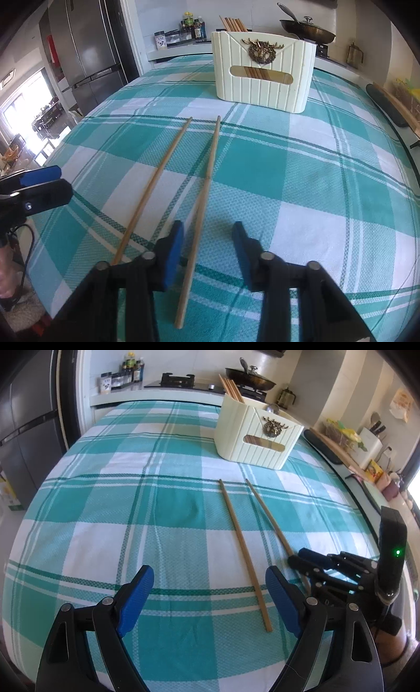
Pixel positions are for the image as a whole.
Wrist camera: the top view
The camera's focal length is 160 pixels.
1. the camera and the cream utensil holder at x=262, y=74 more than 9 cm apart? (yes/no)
Yes.
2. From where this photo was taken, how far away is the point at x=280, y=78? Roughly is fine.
7 in.
